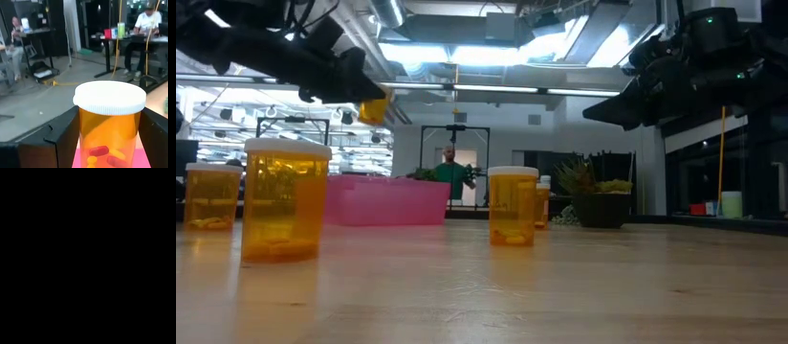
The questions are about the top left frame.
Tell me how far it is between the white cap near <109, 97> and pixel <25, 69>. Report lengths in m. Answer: Approximately 3.47 meters
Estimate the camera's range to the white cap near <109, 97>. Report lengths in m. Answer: Approximately 0.08 meters
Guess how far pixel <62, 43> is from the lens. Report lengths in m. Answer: Approximately 3.88 meters
